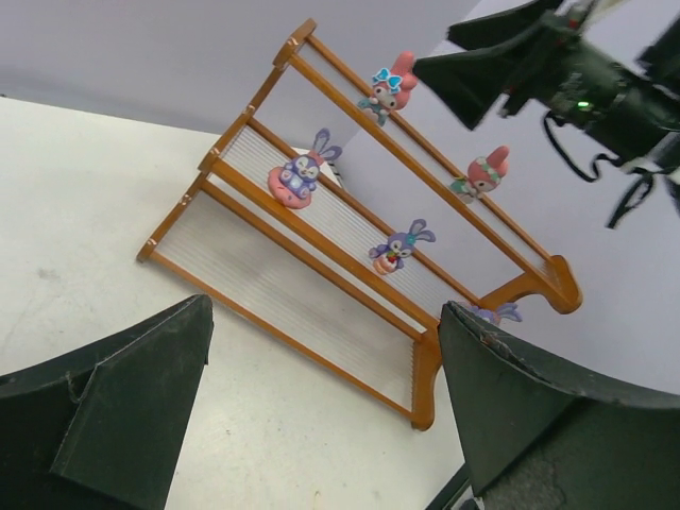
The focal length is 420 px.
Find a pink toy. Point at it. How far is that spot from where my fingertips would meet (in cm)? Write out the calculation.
Where the fingertips would meet: pixel (323, 307), depth ≈ 14.9 cm
Pink toy: pixel (485, 172), depth ≈ 48.7 cm
Ahead = object depth - fingertip depth = 48.7 - 14.9 = 33.8 cm
Right of the fingertips ≈ 17.7 cm
Down from the fingertips ≈ -11.9 cm
Straight-line distance = √(ahead² + right² + down²) = √(33.8² + 17.7² + (-11.9)²) = 40.0 cm
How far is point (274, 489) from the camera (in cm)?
46.4
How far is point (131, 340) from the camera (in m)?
0.10
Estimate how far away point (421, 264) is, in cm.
65.1
